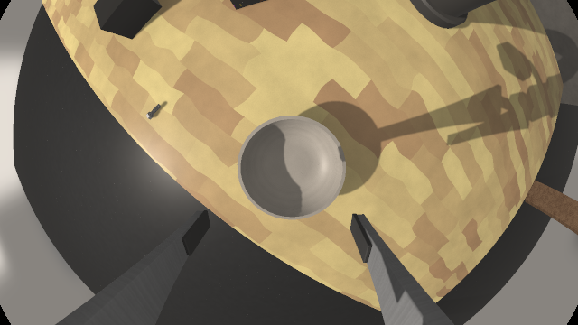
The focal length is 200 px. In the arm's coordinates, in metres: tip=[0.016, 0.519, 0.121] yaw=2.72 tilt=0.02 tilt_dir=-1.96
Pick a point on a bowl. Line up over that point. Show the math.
Bowl: pixel (291, 167)
Where the gripper would land: (285, 176)
Gap right in the image ≈ 0.006 m
Gap up in the image ≈ 0.009 m
Image right, in the arm's axes = (cos(yaw), sin(yaw)) = (cos(2.72), sin(2.72)) = (-0.912, 0.409)
Image up, in the arm's axes = (-sin(yaw), cos(yaw)) = (-0.409, -0.912)
Move = gap right × image right + gap up × image up = 0.006 × (-0.912, 0.409) + 0.009 × (-0.409, -0.912) = (-0.009, -0.006) m
New position = tip + move = (0.016, 0.519) + (-0.009, -0.006) = (0.007, 0.513) m
Length of the move = √((-0.009)² + (-0.006)²) = 0.011 m
Lined up before moving (within 0.02 m)? 0.011 < 0.02, so yes
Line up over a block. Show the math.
Block: pixel (125, 16)
Where the gripper would land: (285, 176)
Gap right in the image ≈ -0.170 m
Gap up in the image ≈ 0.184 m
Image right, in the arm's axes = (cos(yaw), sin(yaw)) = (cos(2.72), sin(2.72)) = (-0.912, 0.409)
Image up, in the arm's axes = (-sin(yaw), cos(yaw)) = (-0.409, -0.912)
Move = gap right × image right + gap up × image up = -0.170 × (-0.912, 0.409) + 0.184 × (-0.409, -0.912) = (0.080, -0.237) m
New position = tip + move = (0.016, 0.519) + (0.080, -0.237) = (0.096, 0.282) m
Length of the move = √(0.080² + (-0.237)²) = 0.250 m
Lined up before moving (within 0.02 m)? 0.250 ≥ 0.02, so no
